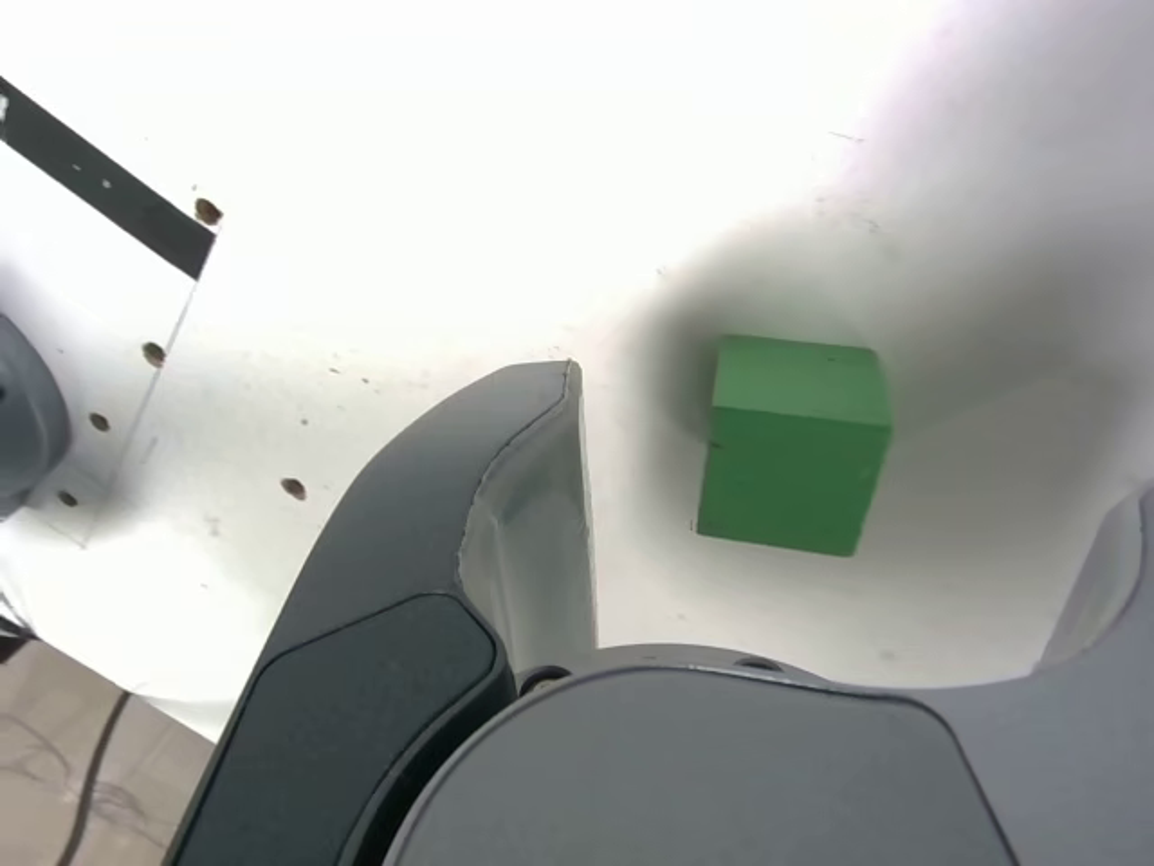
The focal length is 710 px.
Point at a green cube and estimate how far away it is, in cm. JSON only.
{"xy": [794, 442], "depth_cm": 16.1}
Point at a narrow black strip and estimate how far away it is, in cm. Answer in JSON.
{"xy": [109, 177], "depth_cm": 21.0}
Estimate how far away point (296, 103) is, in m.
0.185
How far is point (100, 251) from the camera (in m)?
0.226
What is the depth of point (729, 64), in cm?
15.7
